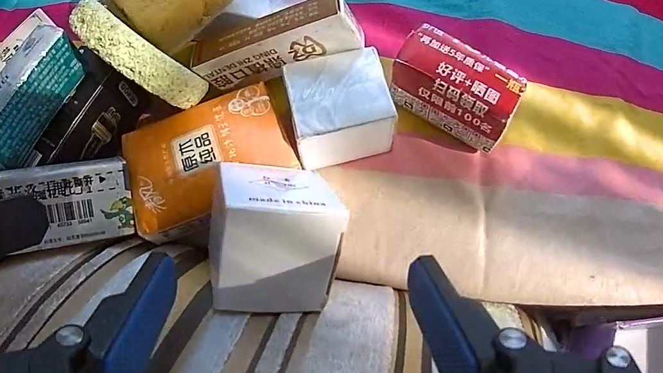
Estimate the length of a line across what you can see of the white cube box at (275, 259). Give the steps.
Actual size ≈ 5.3 cm
Opposite edges: (271, 313), (284, 169)
Size in the image = √((284 - 271)² + (313 - 169)²) = 145 px
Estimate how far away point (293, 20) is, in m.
0.161
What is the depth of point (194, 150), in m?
0.163
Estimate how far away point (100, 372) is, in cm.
6.5
